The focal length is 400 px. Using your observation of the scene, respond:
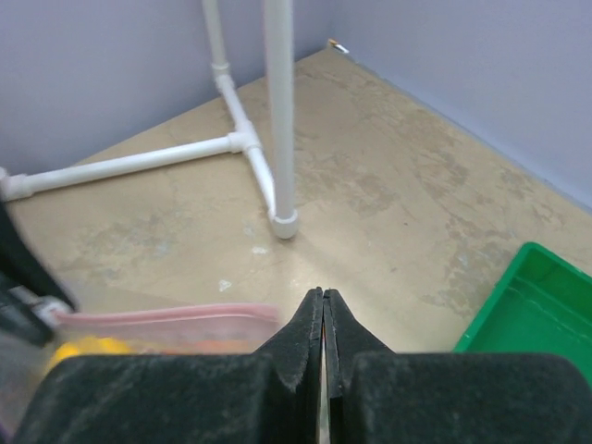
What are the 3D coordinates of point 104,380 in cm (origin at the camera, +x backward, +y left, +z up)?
(-3.5, 1.6, -1.3)

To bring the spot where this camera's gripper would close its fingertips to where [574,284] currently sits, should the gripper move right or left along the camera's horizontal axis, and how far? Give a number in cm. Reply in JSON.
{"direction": "right", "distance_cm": 35.5}

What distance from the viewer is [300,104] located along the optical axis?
2.545 feet

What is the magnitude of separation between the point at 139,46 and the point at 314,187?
35.4 centimetres

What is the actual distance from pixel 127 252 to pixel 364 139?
431 mm

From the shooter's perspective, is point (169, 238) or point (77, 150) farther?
point (77, 150)

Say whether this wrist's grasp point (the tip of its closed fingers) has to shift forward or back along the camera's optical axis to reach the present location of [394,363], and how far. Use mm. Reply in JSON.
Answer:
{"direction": "back", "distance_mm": 114}

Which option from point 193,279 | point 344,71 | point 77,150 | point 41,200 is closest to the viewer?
point 193,279

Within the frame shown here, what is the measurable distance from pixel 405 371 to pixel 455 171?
2.308 ft

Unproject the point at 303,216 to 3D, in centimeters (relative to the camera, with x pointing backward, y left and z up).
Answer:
(-61.3, -1.3, 0.8)

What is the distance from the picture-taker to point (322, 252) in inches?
22.62

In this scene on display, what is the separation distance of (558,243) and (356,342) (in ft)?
2.081

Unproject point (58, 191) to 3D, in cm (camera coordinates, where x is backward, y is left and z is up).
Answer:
(-63.6, 35.8, 4.5)

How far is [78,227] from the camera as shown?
1.965ft

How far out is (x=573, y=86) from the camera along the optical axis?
0.576 metres

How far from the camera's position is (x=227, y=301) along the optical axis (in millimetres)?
528

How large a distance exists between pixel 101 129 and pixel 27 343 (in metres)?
0.591

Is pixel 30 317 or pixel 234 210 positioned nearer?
pixel 30 317

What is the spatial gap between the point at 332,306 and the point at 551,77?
66.4cm

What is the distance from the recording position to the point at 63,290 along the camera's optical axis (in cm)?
19.3

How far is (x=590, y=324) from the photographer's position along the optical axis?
0.505m

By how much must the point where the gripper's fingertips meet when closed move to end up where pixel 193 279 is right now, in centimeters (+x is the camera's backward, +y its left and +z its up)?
(-40.0, 14.6, -4.9)

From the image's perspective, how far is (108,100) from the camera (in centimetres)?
67.5

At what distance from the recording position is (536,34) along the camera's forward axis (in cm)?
58.1

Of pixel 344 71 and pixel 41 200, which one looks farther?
pixel 344 71

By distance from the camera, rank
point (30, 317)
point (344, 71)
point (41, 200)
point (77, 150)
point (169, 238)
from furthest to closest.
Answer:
point (344, 71) > point (77, 150) > point (41, 200) > point (169, 238) > point (30, 317)

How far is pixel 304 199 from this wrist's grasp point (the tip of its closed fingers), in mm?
490
